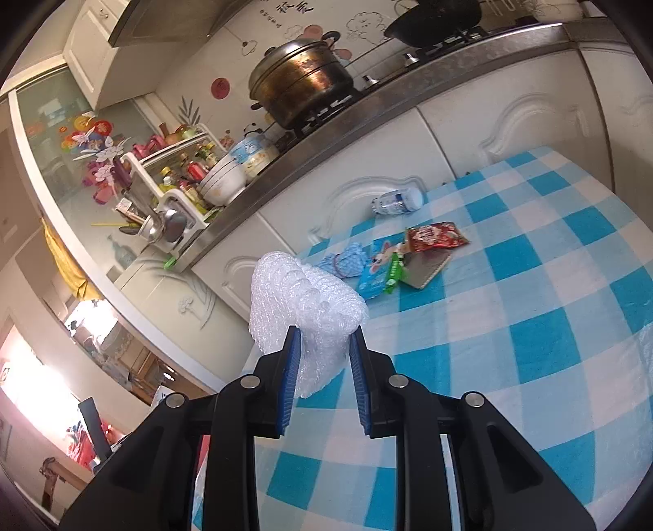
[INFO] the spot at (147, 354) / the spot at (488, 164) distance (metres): 2.964
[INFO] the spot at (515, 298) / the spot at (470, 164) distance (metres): 0.311
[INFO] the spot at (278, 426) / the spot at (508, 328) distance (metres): 0.200
